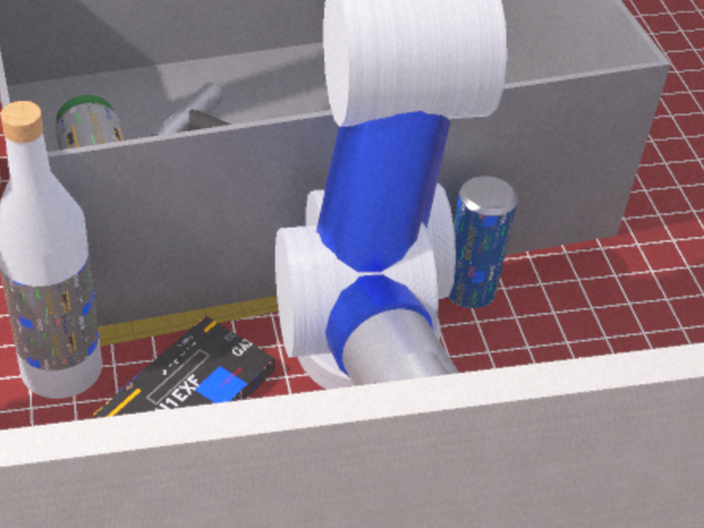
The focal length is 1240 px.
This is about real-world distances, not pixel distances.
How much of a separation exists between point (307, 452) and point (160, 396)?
1.796 feet

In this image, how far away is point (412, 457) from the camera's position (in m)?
0.604

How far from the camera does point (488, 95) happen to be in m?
0.892

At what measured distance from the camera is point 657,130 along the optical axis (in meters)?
1.453

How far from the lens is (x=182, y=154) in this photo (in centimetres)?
106.6

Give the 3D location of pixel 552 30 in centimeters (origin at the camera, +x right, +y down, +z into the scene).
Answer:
(21.8, -25.3, 137.7)

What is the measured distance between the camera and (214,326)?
1.171 metres

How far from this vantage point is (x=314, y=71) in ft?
4.874

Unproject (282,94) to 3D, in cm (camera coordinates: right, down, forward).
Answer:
(-8.1, -19.8, 145.2)

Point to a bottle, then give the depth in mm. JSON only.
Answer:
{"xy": [45, 266], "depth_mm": 1001}

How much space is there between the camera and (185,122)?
54.00 inches

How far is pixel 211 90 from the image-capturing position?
140.7 cm

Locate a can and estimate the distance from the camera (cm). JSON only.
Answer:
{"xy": [481, 239], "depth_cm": 116.5}

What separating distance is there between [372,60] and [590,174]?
44.7 centimetres
